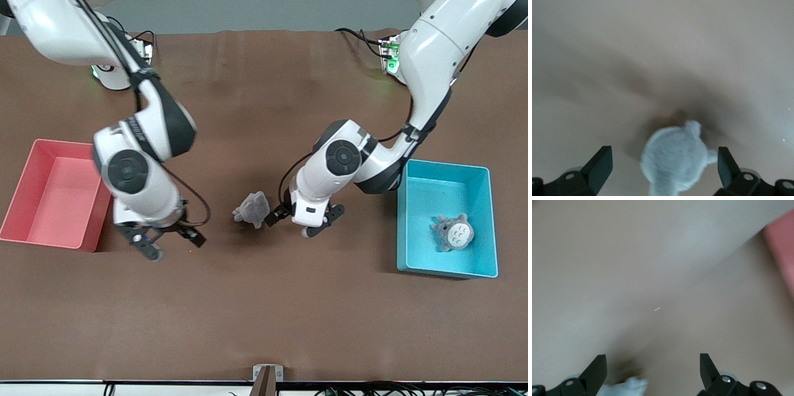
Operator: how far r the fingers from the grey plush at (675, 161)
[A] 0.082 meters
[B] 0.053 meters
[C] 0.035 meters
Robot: B
